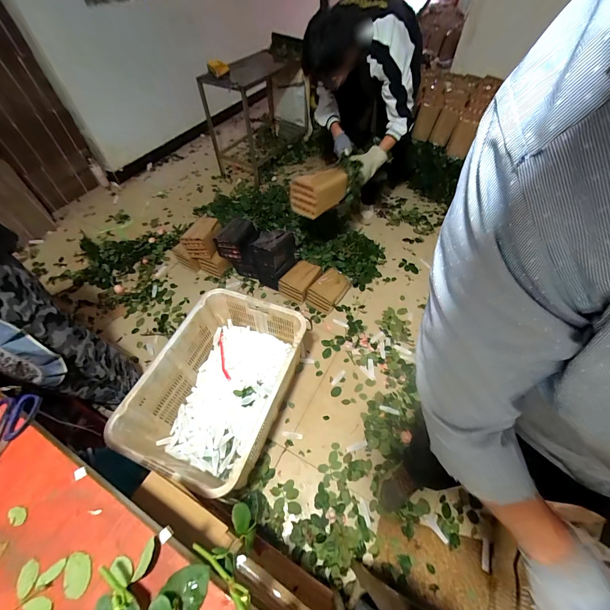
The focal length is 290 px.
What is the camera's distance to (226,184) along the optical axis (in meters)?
2.490

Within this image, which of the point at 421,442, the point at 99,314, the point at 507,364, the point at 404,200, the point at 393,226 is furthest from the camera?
the point at 404,200

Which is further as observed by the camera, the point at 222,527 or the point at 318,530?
the point at 318,530

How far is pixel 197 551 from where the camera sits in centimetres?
41.4

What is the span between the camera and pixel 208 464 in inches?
44.80

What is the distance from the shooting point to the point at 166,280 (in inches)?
72.18

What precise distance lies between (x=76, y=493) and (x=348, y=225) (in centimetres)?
195.9

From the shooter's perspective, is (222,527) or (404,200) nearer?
(222,527)

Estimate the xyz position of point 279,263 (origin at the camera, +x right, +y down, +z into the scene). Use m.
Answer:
(-0.150, -0.242, 1.668)

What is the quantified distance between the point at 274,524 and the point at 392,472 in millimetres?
479

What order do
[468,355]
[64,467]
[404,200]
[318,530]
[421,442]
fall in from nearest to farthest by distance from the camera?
1. [468,355]
2. [64,467]
3. [318,530]
4. [421,442]
5. [404,200]

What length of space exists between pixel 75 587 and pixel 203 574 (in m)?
0.168

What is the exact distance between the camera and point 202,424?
1.213m

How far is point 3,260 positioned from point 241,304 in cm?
75.1

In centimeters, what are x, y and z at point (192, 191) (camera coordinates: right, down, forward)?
(-94.5, -94.8, 240.5)

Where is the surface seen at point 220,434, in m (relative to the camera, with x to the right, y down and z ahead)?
(-0.349, 0.538, 1.189)

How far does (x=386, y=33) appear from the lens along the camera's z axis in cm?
120.2

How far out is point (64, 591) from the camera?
14.92 inches

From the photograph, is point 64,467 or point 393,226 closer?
point 64,467

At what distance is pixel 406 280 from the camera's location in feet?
5.864

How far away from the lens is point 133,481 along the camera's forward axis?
0.960m

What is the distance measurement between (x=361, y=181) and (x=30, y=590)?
5.250ft

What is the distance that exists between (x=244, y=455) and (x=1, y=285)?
77.7 centimetres
